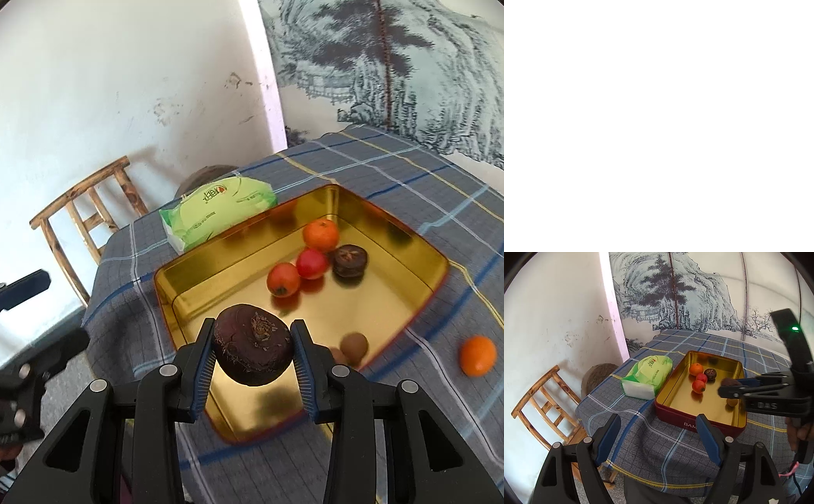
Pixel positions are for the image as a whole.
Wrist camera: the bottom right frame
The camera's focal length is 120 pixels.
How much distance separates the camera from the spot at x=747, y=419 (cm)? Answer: Roughly 20 centimetres.
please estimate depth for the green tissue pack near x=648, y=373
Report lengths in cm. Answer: The depth is 27 centimetres.
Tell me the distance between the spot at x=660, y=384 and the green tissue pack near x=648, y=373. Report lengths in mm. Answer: My estimate is 38 millimetres.
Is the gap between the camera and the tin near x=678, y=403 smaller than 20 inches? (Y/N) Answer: Y
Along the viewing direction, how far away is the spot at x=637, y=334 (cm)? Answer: Maybe 95 centimetres.
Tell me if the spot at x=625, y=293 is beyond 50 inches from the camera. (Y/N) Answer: N
